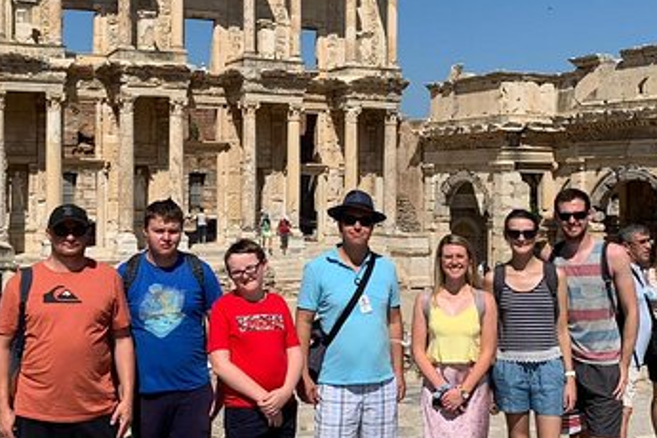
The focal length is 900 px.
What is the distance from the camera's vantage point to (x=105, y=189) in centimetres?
2826

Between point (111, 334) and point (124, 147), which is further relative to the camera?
point (124, 147)

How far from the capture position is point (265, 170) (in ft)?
101

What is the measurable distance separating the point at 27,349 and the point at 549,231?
24586 millimetres

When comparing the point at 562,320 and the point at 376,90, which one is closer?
the point at 562,320

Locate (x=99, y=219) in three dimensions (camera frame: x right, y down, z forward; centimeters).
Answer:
(-719, 3, 2809)

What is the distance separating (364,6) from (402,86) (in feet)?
10.9

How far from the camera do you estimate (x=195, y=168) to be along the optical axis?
1220 inches

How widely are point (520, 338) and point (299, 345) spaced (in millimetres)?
1299

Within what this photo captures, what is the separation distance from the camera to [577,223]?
5.38 metres

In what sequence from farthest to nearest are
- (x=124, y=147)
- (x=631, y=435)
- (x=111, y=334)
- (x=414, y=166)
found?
(x=414, y=166), (x=124, y=147), (x=631, y=435), (x=111, y=334)

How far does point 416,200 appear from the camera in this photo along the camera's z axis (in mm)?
35848

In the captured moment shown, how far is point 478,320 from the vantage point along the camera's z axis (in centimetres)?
512

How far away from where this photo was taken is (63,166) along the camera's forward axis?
27599 millimetres

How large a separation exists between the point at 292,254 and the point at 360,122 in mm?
6887

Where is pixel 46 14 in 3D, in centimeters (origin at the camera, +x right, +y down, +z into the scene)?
(-845, -614, 2659)

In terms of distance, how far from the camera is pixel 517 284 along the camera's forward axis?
207 inches

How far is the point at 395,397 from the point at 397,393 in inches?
1.7

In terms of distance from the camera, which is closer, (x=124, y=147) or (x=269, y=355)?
(x=269, y=355)

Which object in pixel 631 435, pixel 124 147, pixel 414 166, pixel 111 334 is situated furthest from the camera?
pixel 414 166

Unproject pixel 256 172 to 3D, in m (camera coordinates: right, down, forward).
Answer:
(-2.40, -1.55, 29.59)

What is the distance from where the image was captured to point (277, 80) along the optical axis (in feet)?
94.3

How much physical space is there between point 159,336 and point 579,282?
2468 millimetres
